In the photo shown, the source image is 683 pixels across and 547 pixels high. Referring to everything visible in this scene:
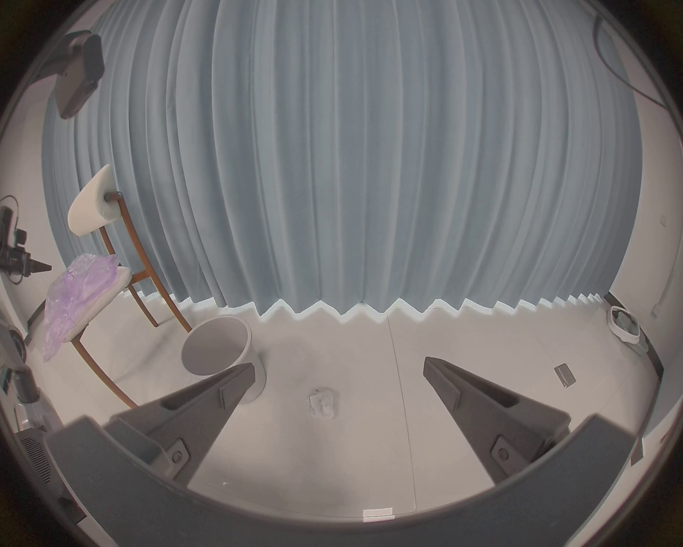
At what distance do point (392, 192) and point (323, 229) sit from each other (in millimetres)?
292

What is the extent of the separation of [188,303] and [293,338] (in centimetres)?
74.1

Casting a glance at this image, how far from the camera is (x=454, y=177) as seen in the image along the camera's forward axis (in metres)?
0.478

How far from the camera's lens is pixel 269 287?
803 mm

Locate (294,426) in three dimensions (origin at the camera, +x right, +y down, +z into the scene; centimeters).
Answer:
(-13.7, 44.7, 43.6)

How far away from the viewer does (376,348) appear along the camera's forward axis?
660 millimetres

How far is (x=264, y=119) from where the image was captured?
0.452 metres

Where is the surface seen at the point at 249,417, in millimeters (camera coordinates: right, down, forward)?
(-285, 448, 448)

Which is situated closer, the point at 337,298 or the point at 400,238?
the point at 400,238

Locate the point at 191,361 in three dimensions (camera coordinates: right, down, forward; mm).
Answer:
(-412, 239, 391)

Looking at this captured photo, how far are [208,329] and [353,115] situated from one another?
80.1 centimetres

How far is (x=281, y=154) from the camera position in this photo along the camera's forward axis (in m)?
0.495

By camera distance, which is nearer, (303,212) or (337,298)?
(303,212)

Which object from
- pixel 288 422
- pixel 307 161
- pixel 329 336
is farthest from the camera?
pixel 329 336

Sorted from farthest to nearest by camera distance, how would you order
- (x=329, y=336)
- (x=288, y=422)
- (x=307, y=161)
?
(x=329, y=336), (x=307, y=161), (x=288, y=422)

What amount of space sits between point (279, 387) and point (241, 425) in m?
0.175

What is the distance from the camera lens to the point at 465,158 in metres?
0.447

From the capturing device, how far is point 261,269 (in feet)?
2.444

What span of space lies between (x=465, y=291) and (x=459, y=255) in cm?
20.2

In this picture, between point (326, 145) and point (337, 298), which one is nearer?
point (326, 145)

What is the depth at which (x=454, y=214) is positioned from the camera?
550 millimetres

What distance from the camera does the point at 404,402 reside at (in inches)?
18.99

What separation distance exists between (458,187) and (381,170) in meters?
0.254
